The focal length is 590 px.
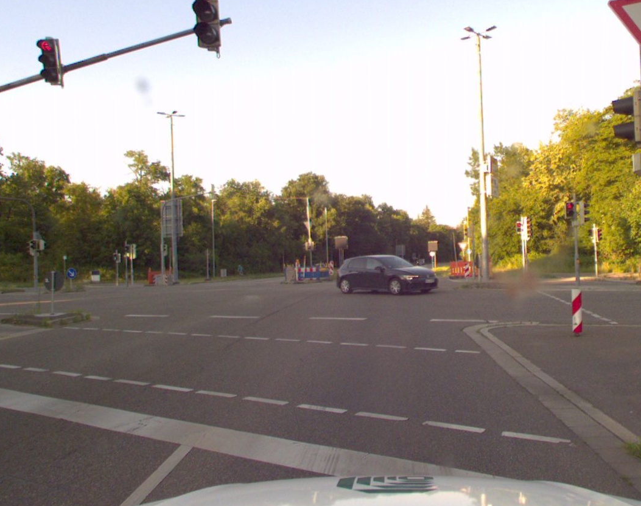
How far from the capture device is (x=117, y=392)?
7054 mm

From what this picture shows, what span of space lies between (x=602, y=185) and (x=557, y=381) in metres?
48.2

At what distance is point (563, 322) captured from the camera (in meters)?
11.7

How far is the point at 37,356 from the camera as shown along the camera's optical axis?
1012cm

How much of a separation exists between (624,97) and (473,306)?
10077mm

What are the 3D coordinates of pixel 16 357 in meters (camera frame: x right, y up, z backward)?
(-4.84, -1.68, -10.08)

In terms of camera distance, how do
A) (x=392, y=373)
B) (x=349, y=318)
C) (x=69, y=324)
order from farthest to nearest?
(x=69, y=324) → (x=349, y=318) → (x=392, y=373)

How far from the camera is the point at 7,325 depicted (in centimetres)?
1605

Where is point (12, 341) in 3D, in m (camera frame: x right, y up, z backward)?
(-6.12, -1.77, -12.57)

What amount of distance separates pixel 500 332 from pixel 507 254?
50.1 metres

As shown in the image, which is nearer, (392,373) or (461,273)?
(392,373)

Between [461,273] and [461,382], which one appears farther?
[461,273]

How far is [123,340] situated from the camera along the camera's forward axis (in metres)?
11.7

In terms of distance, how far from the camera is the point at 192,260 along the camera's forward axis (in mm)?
78206

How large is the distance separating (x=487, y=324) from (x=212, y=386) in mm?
6676

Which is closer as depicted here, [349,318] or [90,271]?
[349,318]

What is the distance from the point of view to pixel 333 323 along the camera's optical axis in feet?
42.7

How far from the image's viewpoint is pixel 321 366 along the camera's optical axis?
26.8ft

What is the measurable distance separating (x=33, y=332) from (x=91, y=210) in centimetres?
6320

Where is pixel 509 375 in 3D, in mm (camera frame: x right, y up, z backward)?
(2344, -1495, -7068)

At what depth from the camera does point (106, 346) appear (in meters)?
11.0

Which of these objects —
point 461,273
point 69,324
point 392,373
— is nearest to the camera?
point 392,373

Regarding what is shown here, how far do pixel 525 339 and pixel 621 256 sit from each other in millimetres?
47381
